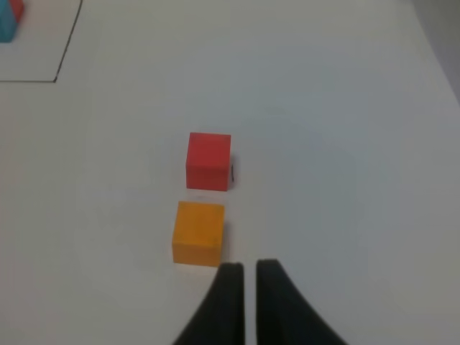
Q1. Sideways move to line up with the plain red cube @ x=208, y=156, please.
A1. 1.5 cm left

